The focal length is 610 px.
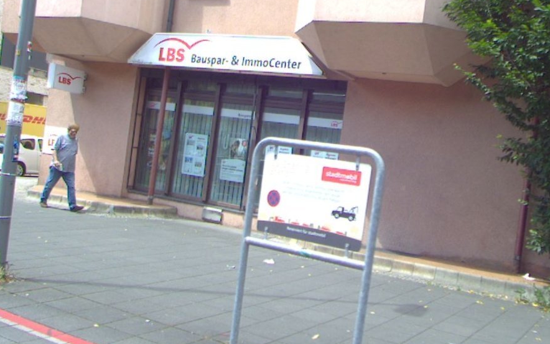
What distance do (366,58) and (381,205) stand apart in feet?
18.6

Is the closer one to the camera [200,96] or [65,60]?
[200,96]

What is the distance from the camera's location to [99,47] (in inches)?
495

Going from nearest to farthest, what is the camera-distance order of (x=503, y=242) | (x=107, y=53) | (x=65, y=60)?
(x=503, y=242)
(x=107, y=53)
(x=65, y=60)

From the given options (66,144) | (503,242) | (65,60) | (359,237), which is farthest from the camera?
(65,60)

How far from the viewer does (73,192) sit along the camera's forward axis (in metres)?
12.0

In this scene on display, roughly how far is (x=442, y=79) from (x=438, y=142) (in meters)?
1.08

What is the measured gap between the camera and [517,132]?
936 cm

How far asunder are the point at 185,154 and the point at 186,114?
3.01 ft

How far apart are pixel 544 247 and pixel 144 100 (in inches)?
354

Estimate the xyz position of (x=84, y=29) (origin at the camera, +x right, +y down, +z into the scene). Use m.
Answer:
(-3.68, -2.66, 12.28)

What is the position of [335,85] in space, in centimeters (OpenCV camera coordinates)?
(109, -149, 1105)

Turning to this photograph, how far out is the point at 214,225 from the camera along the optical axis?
1225cm

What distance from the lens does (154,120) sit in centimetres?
1402

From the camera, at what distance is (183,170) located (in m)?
13.2

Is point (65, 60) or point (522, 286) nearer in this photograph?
point (522, 286)

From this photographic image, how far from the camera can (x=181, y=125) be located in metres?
13.2

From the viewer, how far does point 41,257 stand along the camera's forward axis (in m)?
7.56

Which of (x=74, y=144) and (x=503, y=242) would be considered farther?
(x=74, y=144)

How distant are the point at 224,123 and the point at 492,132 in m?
5.66

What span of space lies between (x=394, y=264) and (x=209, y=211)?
4.66 metres

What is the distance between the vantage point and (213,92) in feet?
42.3

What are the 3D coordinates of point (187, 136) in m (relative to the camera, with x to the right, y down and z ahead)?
(-1.83, -0.71, 13.18)
